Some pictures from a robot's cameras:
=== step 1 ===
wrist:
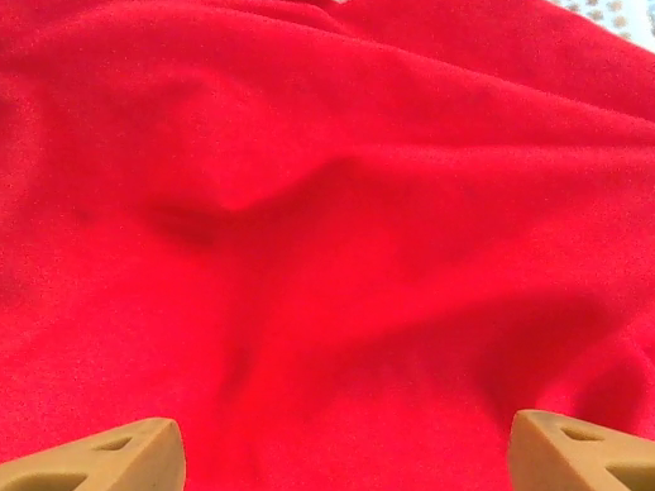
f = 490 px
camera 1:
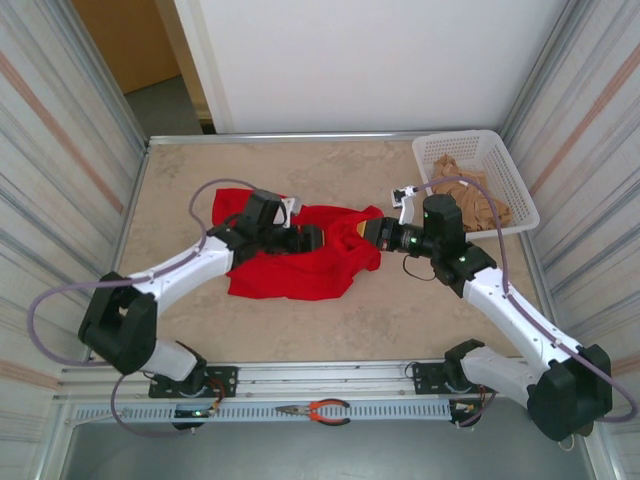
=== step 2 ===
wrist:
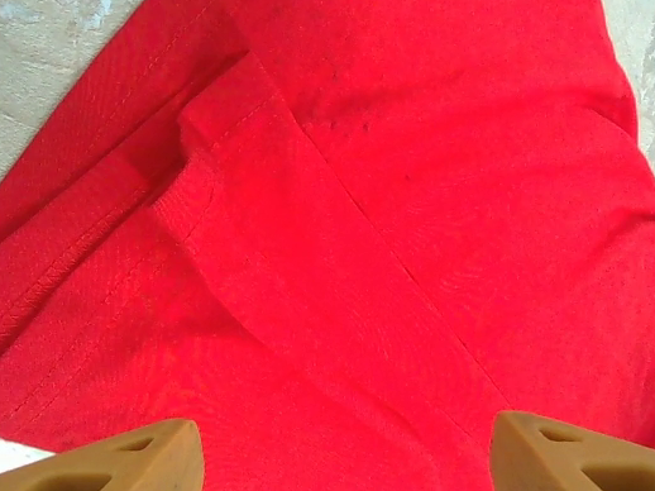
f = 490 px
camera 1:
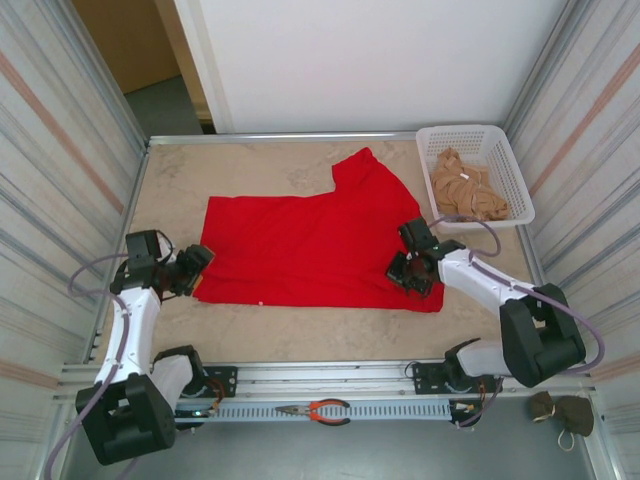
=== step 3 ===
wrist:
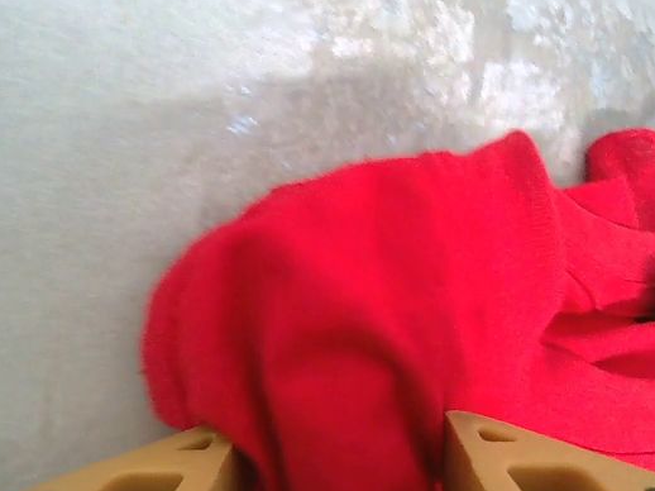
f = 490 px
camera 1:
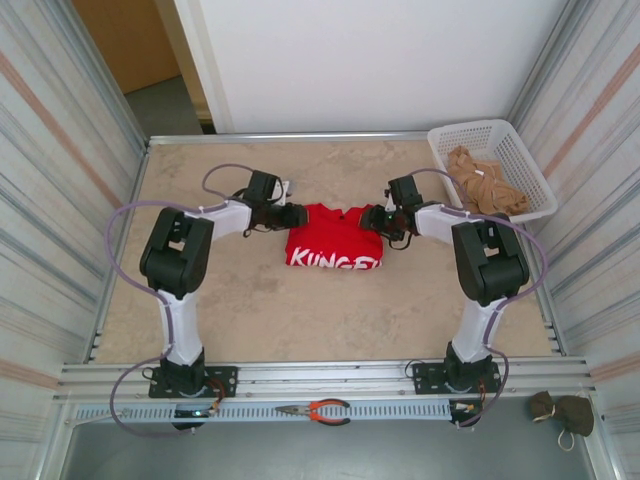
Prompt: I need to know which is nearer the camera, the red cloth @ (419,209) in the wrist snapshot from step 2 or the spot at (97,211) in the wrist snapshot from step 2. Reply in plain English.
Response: Of the red cloth @ (419,209) in the wrist snapshot from step 2 and the spot at (97,211) in the wrist snapshot from step 2, the camera is closer to the spot at (97,211) in the wrist snapshot from step 2.

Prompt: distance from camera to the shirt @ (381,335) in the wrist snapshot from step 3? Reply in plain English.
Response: Measured from the camera, the shirt @ (381,335) in the wrist snapshot from step 3 is 7.9 centimeters away.

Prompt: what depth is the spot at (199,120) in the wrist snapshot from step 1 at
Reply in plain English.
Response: The spot at (199,120) in the wrist snapshot from step 1 sits 18.1 centimeters from the camera.

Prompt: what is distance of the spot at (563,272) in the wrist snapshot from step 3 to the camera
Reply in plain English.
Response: Measured from the camera, the spot at (563,272) in the wrist snapshot from step 3 is 10.6 centimeters away.

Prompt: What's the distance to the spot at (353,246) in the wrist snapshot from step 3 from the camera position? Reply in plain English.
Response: Looking through the camera, the spot at (353,246) in the wrist snapshot from step 3 is about 8.6 centimeters away.

